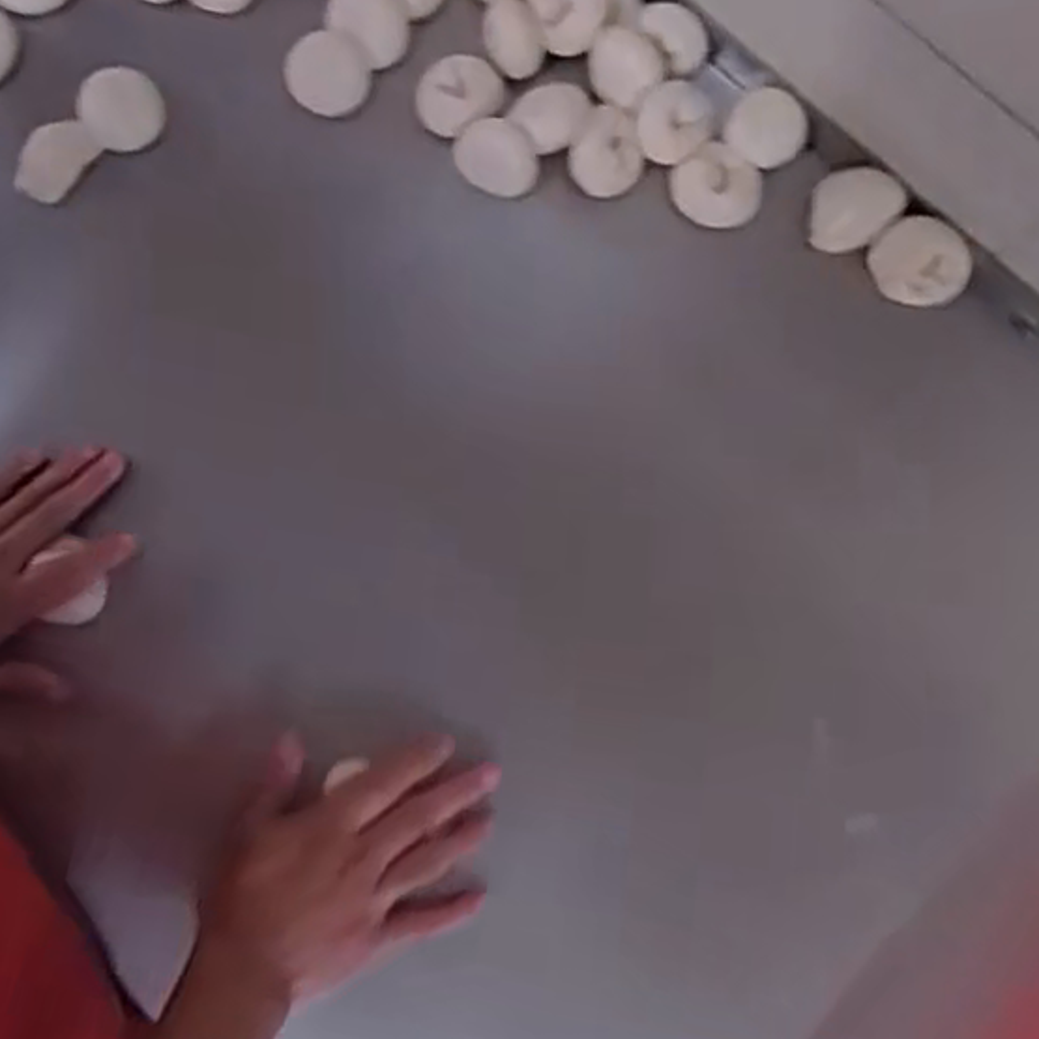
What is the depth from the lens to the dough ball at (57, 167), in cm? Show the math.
Edge pixels: (81, 123), (23, 195)
Physical size across the line of sight ≈ 5.5 cm
Size in pixels = √((81 - 23)² + (195 - 123)²) = 92 px
Focal length ≈ 1230 px
Depth = focal length × physical size / size in pixels = 1230 × 5.5 / 92 = 73.5 cm
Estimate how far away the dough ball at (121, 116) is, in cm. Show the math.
Edge pixels: (76, 110), (166, 110)
Physical size across the line of sight ≈ 5.3 cm
Size in pixels = 166 - 76 = 90 px
Depth = focal length × physical size / size in pixels = 1230 × 5.3 / 90 = 72.4 cm
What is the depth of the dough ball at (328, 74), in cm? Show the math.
Edge pixels: (328, 29), (328, 119)
Physical size across the line of sight ≈ 5.3 cm
Size in pixels = 119 - 29 = 90 px
Depth = focal length × physical size / size in pixels = 1230 × 5.3 / 90 = 72.4 cm
